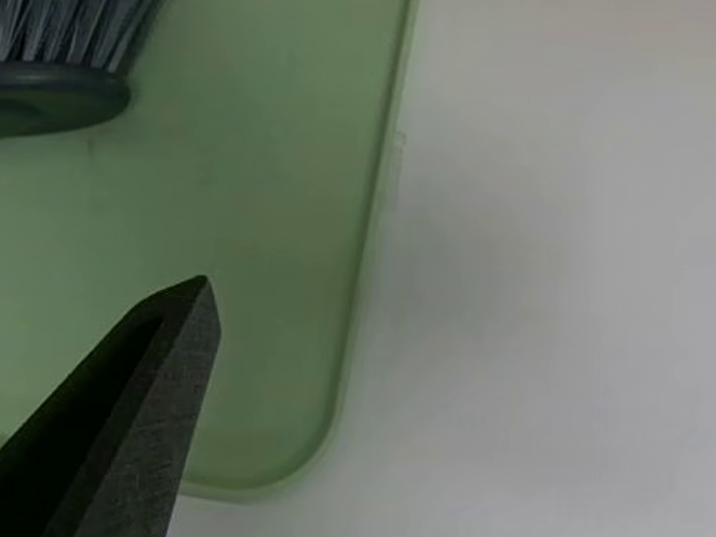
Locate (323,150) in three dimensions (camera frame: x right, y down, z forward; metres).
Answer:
(-0.011, -0.043, 0.365)

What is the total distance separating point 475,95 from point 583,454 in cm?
14.0

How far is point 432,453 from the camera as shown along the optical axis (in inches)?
13.28

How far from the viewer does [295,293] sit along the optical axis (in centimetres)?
35.3

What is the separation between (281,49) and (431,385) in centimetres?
13.8

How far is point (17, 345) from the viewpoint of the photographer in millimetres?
358

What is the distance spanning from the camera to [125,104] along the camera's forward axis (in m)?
0.372

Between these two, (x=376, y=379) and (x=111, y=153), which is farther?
(x=111, y=153)

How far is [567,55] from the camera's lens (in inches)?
14.42

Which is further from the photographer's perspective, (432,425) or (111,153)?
(111,153)

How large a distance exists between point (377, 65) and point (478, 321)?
0.341ft

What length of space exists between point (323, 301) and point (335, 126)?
0.216 ft

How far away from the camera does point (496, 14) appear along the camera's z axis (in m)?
0.373

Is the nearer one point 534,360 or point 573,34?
point 534,360

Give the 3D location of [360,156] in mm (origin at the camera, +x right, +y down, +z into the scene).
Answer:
(2, -41, 363)

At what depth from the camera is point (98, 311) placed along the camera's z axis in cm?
35.8

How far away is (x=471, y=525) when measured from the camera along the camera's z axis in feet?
1.083

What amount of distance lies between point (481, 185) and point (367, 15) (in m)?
0.078

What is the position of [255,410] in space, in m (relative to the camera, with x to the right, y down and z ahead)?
(-0.035, 0.051, 0.345)

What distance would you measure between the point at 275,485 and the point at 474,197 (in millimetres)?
126

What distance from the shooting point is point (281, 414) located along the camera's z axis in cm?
34.4
